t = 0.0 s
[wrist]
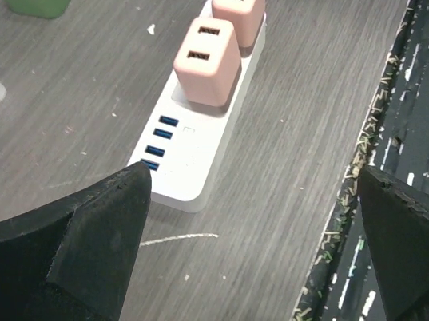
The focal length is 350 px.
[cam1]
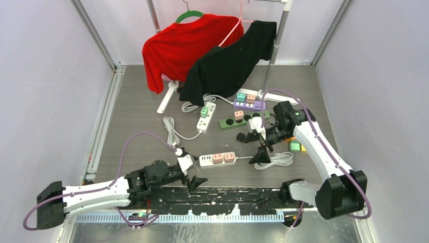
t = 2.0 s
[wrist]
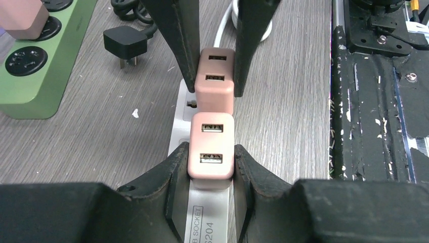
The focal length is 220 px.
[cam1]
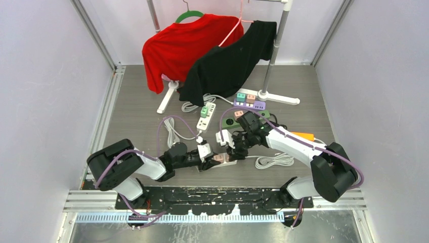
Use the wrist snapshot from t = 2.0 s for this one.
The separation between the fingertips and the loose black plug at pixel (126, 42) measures 14 cm.
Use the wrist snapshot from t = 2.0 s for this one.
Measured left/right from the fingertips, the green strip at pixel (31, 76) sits 17 cm left.
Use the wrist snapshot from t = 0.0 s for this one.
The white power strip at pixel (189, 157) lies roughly 7 cm from the fingertips.
